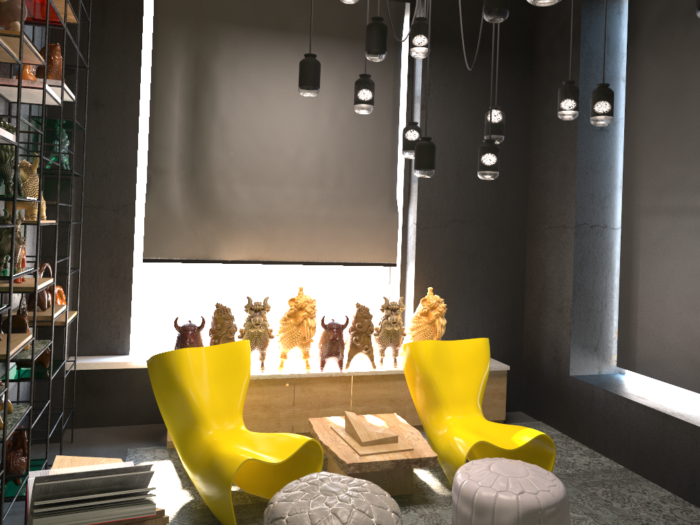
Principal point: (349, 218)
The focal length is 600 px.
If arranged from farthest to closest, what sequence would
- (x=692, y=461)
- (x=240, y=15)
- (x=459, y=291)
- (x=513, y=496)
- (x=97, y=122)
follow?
(x=459, y=291), (x=240, y=15), (x=97, y=122), (x=692, y=461), (x=513, y=496)

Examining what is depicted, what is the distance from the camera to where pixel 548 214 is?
5.29m

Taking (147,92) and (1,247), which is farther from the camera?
(147,92)

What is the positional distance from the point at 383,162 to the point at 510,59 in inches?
59.7

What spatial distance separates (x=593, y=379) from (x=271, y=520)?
3095mm

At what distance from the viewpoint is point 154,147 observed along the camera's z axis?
4.87 meters

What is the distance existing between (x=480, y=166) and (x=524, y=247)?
2.33 meters

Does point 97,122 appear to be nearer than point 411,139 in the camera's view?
No

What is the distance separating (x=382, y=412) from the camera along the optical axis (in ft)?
15.7

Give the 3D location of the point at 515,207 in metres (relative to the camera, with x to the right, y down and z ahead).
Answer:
(1.52, -0.10, 5.56)

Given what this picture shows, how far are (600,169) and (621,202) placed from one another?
1.11 ft

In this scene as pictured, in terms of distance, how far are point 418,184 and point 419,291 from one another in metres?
0.94

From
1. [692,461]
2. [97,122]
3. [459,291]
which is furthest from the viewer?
[459,291]

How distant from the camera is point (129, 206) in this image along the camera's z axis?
4814 millimetres

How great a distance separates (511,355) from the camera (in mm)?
5553

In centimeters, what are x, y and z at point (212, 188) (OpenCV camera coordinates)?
(-113, -25, 498)

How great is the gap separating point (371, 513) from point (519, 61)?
4225 millimetres

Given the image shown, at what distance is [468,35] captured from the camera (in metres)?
5.43

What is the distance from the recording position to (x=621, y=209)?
5034 mm

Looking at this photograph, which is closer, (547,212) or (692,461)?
(692,461)

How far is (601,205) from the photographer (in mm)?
5017

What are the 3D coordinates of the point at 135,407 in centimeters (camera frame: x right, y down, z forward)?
(-171, 150, 483)

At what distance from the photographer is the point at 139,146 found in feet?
16.3
